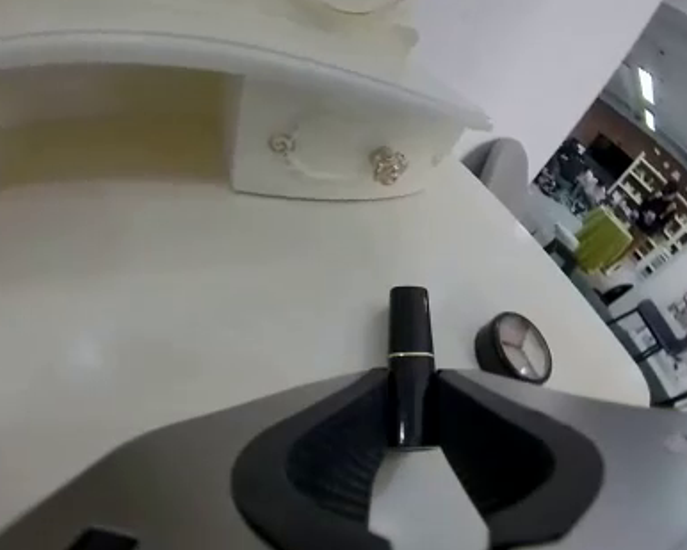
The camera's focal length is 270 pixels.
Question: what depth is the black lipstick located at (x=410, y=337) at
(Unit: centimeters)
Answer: 11.0cm

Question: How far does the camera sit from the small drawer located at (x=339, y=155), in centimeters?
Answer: 15.1cm

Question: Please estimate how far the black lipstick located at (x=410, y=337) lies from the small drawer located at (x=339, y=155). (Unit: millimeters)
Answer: 110mm

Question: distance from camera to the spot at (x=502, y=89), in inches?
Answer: 12.7in

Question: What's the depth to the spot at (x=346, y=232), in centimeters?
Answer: 16.9cm

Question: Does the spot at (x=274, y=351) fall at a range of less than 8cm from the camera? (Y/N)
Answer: N

